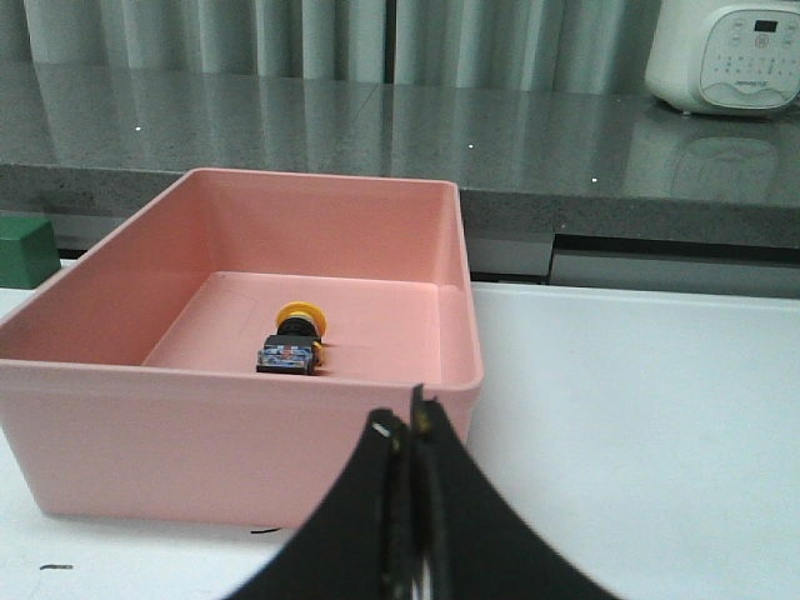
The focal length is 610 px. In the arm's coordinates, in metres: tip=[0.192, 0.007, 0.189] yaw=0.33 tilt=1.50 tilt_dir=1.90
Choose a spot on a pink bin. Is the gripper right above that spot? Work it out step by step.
Pink bin: pixel (140, 411)
Spot straight below the gripper: below the picture
Gap right in the picture ≈ -0.122 m
Gap up in the picture ≈ 0.144 m
Picture right, in the arm's axes = (cos(yaw), sin(yaw)) = (cos(0.33), sin(0.33)) = (0.946, 0.324)
Picture up, in the arm's axes = (-sin(yaw), cos(yaw)) = (-0.324, 0.946)
Move = gap right × picture right + gap up × picture up = -0.122 × (0.946, 0.324) + 0.144 × (-0.324, 0.946) = (-0.162, 0.097) m
Target = tip + move = (0.192, 0.007) + (-0.162, 0.097) = (0.030, 0.104) m
Length of the move = √((-0.162)² + 0.097²) = 0.189 m
Lined up (within 0.02 m)? 0.189 ≥ 0.02, so no
